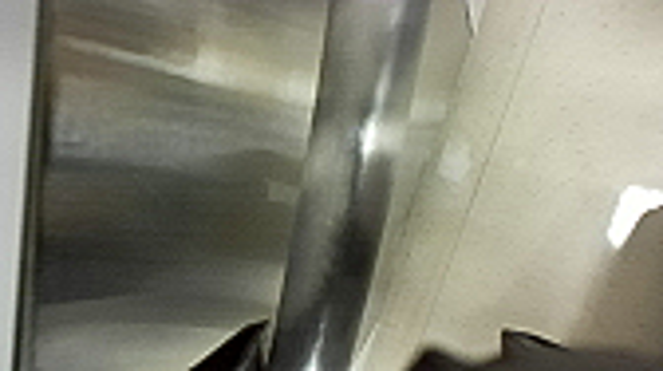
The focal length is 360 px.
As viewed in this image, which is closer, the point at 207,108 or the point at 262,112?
the point at 207,108

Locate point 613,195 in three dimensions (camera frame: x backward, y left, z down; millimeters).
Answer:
(-699, -555, 20)

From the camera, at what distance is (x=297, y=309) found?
0.113 meters

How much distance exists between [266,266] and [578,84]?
73.8 cm

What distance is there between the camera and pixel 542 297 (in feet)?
2.491

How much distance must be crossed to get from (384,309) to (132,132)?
0.834m

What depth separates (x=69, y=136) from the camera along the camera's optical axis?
0.133 m

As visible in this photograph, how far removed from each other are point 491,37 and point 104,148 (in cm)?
79.3

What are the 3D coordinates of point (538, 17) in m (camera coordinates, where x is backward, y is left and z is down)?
(-0.714, -0.416, -0.337)

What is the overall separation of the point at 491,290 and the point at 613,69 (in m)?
0.502

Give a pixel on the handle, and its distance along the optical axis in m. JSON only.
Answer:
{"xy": [345, 187], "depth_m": 0.108}

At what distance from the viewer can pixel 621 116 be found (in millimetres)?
689

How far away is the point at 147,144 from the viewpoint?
0.517 feet

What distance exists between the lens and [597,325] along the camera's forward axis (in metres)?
0.698

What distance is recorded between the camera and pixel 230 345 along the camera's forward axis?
0.334 ft

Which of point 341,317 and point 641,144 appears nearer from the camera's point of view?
point 341,317

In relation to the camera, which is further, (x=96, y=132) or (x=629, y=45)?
(x=629, y=45)

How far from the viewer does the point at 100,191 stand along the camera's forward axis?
150 mm
